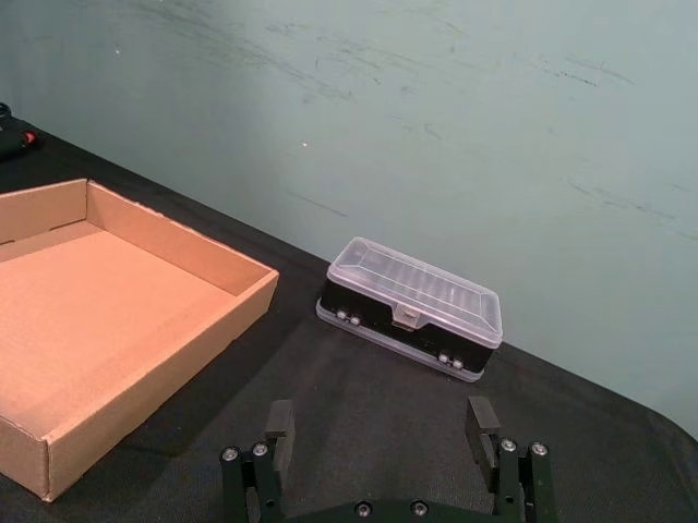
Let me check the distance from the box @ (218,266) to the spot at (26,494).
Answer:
8.0 inches.
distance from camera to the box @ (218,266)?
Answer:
14.3 inches.
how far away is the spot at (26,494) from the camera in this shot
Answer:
7.5 inches.
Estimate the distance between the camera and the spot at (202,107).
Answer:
30.2 inches.
